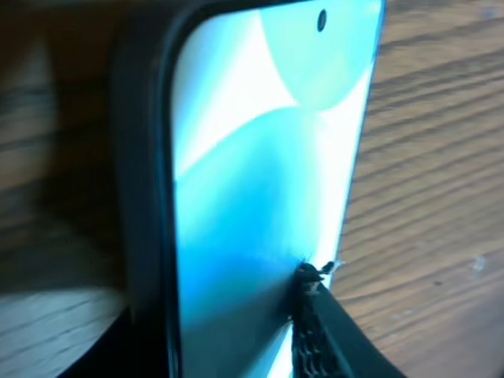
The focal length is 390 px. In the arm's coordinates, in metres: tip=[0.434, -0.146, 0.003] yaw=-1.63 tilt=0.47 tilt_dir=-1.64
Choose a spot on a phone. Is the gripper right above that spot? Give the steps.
Phone: at (244, 65)
Where the gripper would land: (213, 300)
Offset right in the picture ≈ 0.002 m
Offset up in the picture ≈ 0.058 m
Picture right, in the arm's axes = (cos(yaw), sin(yaw)) = (cos(-1.63), sin(-1.63)) = (-0.059, -0.998)
Picture up, in the arm's axes = (-sin(yaw), cos(yaw)) = (0.998, -0.059)
Move = offset right × picture right + offset up × picture up = 0.002 × (-0.059, -0.998) + 0.058 × (0.998, -0.059) = (0.058, -0.005) m
Goal = tip + move = (0.434, -0.146) + (0.058, -0.005) = (0.492, -0.151) m
Length of the move = √(0.058² + (-0.005)²) = 0.058 m
Lined up (within 0.02 m)? 0.058 ≥ 0.02, so no
